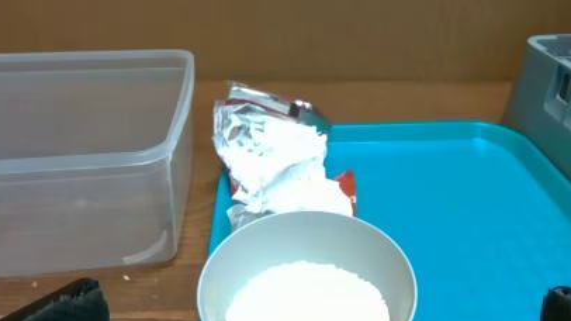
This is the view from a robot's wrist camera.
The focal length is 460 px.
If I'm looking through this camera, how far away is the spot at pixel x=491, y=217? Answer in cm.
The camera is separated from the spot at pixel x=491, y=217 by 36.6 cm.
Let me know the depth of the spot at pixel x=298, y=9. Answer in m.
The spot at pixel x=298, y=9 appears at a camera distance of 0.574 m.
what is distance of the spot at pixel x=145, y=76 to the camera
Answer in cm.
From the viewpoint of this photo, the spot at pixel x=145, y=76 is 41.7 cm away.
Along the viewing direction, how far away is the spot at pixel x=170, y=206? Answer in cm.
Seen from the camera, the spot at pixel x=170, y=206 lies at a depth of 30.4 cm.
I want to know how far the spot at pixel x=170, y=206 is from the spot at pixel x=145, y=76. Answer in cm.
The spot at pixel x=145, y=76 lies at a distance from the spot at pixel x=170, y=206 of about 16.3 cm.
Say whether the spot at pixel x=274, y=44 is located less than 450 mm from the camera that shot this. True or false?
false
